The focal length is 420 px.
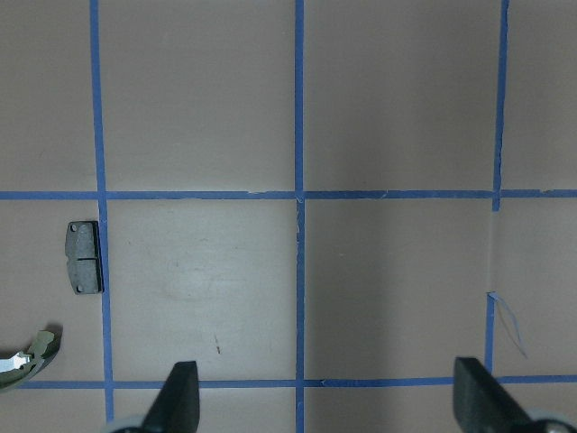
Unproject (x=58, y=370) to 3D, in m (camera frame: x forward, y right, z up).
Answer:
(0.526, -0.294, -0.192)

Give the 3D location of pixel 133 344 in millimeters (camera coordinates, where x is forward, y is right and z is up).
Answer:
(525, -197, -158)

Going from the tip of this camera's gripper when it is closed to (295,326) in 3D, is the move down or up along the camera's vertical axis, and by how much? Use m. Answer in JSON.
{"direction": "down", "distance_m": 0.078}

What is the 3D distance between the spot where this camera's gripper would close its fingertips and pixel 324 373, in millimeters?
400

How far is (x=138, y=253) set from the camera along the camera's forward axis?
0.52 meters

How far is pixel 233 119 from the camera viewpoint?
0.50m

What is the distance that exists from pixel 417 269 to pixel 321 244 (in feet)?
0.41

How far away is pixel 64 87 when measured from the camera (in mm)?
495

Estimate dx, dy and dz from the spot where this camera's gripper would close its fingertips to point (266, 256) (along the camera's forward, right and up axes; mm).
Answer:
(358, -43, 10)

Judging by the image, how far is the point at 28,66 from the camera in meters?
0.49

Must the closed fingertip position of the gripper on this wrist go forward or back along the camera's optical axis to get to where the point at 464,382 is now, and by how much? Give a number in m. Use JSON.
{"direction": "back", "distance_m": 0.025}

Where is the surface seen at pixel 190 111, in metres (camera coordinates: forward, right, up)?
(0.500, -0.120, 0.128)

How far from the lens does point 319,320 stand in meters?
0.53

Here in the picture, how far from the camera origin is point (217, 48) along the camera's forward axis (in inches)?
19.44

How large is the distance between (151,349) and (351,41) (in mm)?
451

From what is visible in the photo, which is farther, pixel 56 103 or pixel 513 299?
pixel 513 299

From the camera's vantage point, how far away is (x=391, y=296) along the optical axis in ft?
1.73

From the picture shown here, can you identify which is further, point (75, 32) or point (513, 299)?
point (513, 299)

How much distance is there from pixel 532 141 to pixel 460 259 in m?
0.17

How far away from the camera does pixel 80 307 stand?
1.705 ft

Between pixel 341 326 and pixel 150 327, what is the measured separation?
0.787 ft

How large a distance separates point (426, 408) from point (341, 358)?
5.15 inches

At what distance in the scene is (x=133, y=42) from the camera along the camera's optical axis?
1.612 feet

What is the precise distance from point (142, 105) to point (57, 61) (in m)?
0.11
